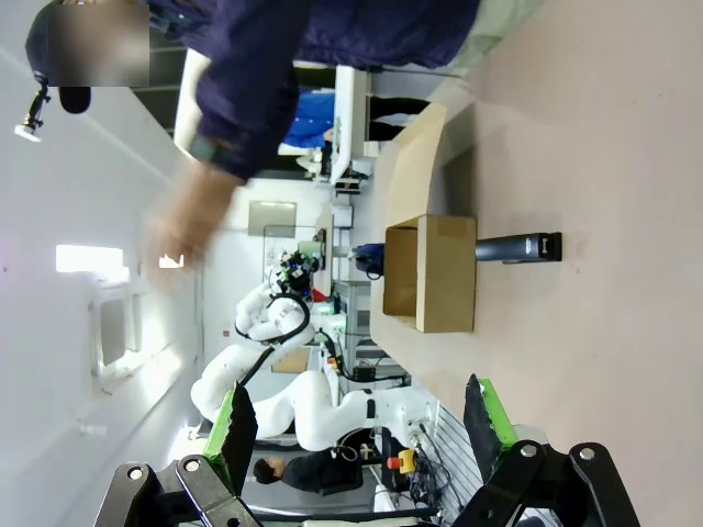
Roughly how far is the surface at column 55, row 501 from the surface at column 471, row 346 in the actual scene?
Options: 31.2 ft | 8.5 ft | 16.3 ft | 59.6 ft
8.5 ft
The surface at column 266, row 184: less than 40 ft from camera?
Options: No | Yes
Yes
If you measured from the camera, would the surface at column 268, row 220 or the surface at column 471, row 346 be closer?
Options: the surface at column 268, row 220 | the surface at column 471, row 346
the surface at column 471, row 346
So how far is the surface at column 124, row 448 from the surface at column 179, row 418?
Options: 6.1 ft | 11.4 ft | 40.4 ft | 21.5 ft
6.1 ft
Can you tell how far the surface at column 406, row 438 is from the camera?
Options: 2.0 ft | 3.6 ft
3.6 ft
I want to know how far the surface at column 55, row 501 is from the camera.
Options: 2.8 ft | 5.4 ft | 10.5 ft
5.4 ft
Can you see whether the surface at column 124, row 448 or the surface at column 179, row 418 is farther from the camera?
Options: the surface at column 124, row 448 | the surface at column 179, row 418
the surface at column 179, row 418
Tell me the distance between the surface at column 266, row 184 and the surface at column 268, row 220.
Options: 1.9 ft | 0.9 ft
1.9 ft
